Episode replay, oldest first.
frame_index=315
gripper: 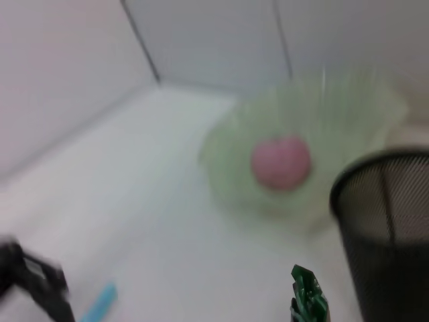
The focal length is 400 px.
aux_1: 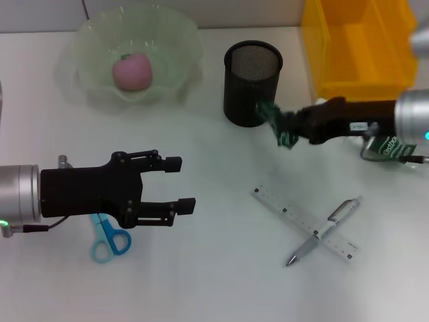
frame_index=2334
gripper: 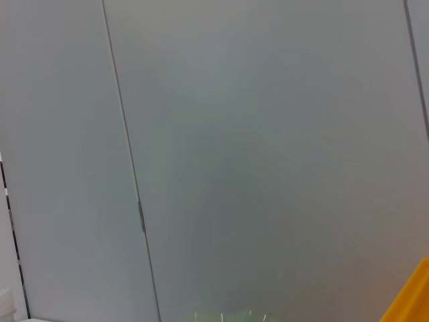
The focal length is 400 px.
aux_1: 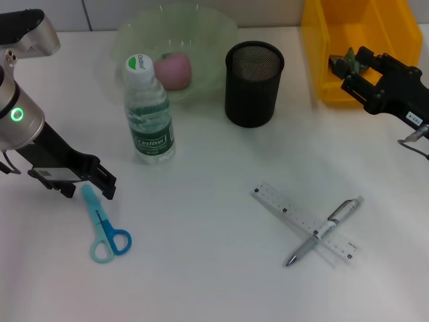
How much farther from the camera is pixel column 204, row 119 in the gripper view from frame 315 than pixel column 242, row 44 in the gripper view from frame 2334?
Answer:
0.172 meters
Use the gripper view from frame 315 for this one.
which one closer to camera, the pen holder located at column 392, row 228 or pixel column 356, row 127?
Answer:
the pen holder located at column 392, row 228
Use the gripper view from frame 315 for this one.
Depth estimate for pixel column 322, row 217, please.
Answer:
0.388 meters
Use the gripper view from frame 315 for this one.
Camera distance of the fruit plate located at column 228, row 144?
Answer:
0.470 meters
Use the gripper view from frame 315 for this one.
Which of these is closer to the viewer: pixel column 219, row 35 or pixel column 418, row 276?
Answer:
pixel column 418, row 276
